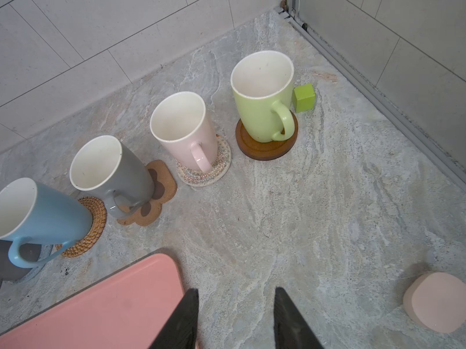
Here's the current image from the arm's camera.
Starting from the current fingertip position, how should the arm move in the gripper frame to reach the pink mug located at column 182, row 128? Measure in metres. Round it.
left 0.08 meters, up 0.02 meters, forward 0.26 meters
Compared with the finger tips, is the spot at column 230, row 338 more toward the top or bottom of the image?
bottom
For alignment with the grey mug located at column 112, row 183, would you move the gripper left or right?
left
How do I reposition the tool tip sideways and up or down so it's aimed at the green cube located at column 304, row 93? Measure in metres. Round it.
right 0.12 meters, up 0.07 meters
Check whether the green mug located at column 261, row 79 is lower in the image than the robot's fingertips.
no
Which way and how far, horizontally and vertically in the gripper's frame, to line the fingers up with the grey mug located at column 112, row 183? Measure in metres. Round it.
left 0.16 meters, down 0.03 meters
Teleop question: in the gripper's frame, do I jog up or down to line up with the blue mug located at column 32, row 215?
down
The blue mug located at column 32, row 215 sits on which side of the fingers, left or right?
left
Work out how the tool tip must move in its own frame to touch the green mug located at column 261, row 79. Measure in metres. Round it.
right 0.04 meters, up 0.09 meters, forward 0.27 meters
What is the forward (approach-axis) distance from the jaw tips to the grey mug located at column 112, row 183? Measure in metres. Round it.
approximately 0.17 meters
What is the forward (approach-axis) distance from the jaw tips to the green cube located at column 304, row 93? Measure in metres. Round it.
approximately 0.30 meters
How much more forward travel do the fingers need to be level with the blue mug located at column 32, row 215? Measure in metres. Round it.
approximately 0.15 meters
